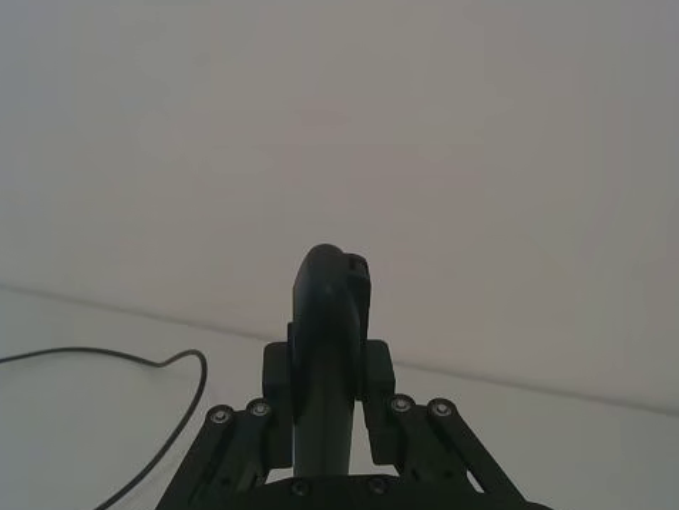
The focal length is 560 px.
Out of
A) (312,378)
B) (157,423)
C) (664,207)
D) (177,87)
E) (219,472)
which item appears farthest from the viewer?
(177,87)

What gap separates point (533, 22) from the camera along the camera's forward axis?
1.327 ft

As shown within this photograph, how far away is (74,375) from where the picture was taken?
1.770 feet

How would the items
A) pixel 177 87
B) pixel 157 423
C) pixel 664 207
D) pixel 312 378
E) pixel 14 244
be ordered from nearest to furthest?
1. pixel 312 378
2. pixel 664 207
3. pixel 157 423
4. pixel 177 87
5. pixel 14 244

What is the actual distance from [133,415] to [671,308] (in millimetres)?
460

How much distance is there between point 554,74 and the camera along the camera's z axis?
0.414 m

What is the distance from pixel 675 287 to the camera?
450 millimetres

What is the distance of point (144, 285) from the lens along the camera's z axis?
0.639m

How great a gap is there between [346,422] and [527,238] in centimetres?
35.2

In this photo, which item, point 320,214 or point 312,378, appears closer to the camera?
point 312,378

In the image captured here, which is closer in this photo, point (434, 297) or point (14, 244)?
point (434, 297)

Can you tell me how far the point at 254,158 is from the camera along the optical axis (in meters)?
0.523

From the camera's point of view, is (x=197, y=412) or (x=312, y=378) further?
(x=197, y=412)

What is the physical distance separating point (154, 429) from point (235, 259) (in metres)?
0.189

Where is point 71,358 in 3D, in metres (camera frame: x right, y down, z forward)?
(-0.279, 0.108, 0.564)

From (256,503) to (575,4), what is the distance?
0.401m

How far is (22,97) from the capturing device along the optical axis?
1.916 ft

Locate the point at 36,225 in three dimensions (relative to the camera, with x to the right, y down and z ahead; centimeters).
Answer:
(-37.1, -3.6, 65.9)

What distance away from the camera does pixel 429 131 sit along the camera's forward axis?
459 mm

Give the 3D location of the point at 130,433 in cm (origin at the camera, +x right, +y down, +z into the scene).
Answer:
(-18.0, 15.3, 46.7)

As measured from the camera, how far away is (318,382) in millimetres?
155

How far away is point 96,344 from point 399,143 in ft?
1.261

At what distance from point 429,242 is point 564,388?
18.1 cm
